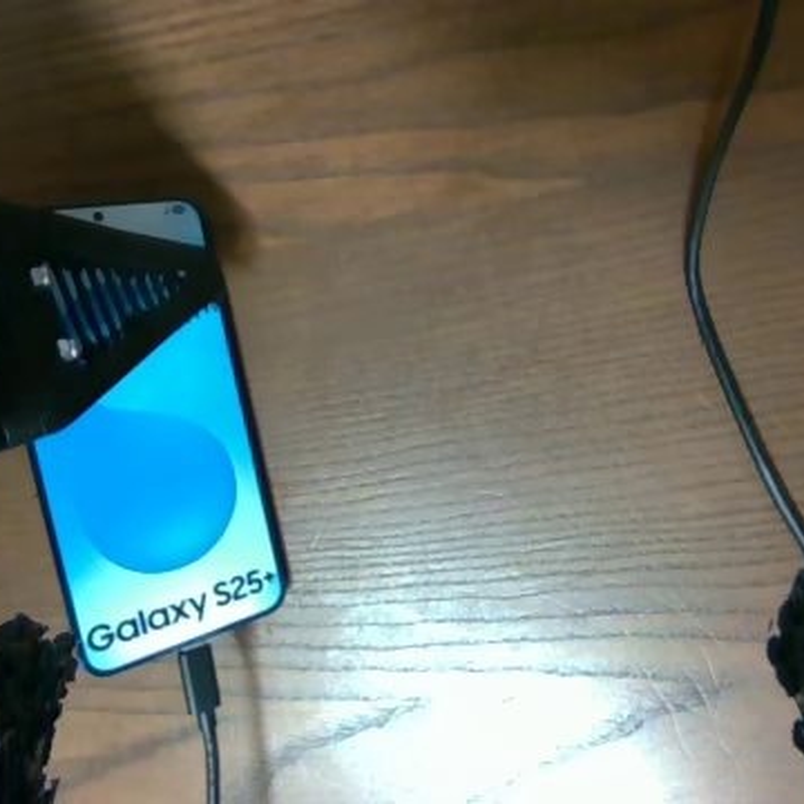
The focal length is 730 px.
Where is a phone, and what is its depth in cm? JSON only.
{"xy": [204, 588], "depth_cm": 27.3}
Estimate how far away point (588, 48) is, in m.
0.24
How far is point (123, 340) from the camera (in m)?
0.22
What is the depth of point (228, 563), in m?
0.27
